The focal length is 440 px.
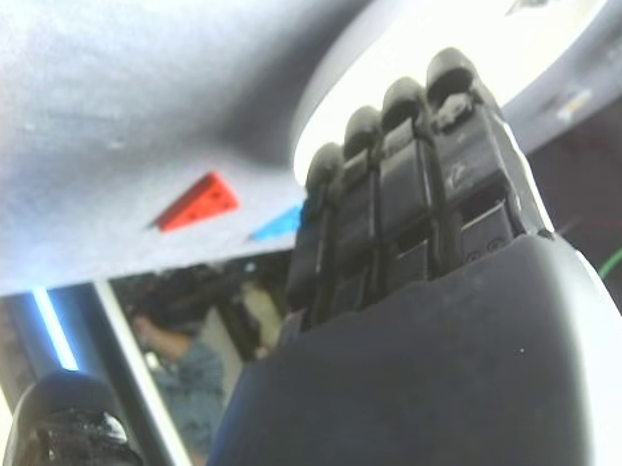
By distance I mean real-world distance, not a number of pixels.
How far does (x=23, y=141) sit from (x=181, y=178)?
88 mm

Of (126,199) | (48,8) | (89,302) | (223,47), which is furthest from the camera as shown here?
(89,302)

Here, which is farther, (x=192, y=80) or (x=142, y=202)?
(x=142, y=202)

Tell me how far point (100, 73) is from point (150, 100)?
1.01 inches

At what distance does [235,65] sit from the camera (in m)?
0.175

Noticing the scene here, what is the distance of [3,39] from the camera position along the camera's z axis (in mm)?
117

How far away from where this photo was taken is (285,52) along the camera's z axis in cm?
18.3

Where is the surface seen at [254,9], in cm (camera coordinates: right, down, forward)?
(-1.9, -7.7, 15.3)

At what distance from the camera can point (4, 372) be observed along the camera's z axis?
1.485 feet

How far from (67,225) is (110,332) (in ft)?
1.358

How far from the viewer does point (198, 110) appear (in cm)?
19.0

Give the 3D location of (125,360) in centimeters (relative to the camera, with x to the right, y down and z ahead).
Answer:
(-24.0, 16.6, 58.3)

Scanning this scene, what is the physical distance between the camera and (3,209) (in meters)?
0.181

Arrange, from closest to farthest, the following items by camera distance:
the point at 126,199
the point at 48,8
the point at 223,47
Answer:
the point at 48,8, the point at 223,47, the point at 126,199

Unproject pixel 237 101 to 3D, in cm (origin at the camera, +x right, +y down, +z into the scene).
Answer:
(-3.3, -5.9, 19.9)

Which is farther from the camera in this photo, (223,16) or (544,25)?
(544,25)

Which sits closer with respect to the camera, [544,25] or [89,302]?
[544,25]

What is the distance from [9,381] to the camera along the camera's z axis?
45.0cm

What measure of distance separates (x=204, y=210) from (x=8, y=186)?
111mm

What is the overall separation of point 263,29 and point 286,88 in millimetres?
46

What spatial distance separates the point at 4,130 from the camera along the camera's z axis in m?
0.145

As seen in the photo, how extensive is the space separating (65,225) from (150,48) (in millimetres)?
113

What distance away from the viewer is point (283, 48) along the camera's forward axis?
181 mm
